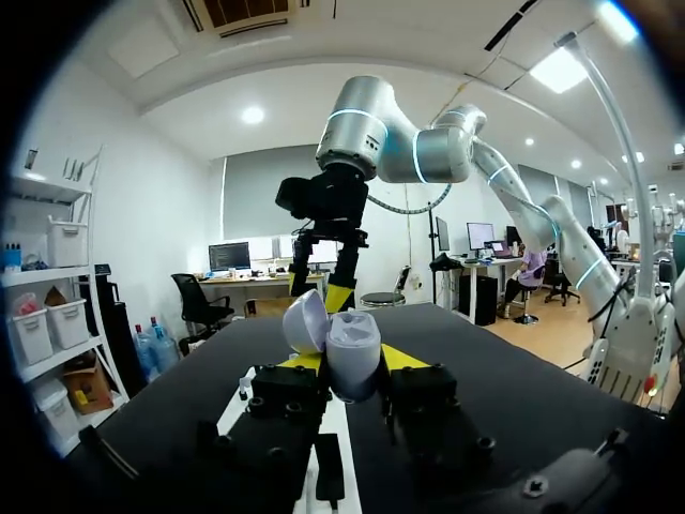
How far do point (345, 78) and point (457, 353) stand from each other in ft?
7.196

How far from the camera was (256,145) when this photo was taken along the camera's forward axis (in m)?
2.578

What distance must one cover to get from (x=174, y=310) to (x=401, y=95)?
132.48 inches

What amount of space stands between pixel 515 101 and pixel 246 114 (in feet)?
9.515

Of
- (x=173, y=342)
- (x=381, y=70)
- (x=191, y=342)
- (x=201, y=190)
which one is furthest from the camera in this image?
(x=201, y=190)

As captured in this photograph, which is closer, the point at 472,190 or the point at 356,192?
the point at 356,192

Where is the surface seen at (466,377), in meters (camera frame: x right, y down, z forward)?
(0.170, 0.175, 0.277)

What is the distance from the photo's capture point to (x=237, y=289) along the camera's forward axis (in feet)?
8.581

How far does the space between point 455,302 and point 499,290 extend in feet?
2.754

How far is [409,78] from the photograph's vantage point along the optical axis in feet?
4.996

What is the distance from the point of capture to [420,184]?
9.699ft

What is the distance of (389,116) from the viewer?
29.4cm

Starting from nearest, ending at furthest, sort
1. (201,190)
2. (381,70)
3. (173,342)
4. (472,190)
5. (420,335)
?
(420,335)
(173,342)
(381,70)
(201,190)
(472,190)

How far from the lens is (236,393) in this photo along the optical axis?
255mm

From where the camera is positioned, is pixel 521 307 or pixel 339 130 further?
pixel 521 307

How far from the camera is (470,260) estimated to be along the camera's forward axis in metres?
2.310

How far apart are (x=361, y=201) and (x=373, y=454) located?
0.304 meters

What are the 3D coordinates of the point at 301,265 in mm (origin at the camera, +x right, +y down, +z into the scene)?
(-78, 6, 336)

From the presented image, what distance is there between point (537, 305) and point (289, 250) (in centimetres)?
348.3

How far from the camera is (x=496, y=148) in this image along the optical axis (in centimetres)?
263.5

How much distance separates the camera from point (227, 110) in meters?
1.686

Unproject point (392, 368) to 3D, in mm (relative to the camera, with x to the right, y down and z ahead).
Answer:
(18, 50, 95)

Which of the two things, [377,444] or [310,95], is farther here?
[310,95]
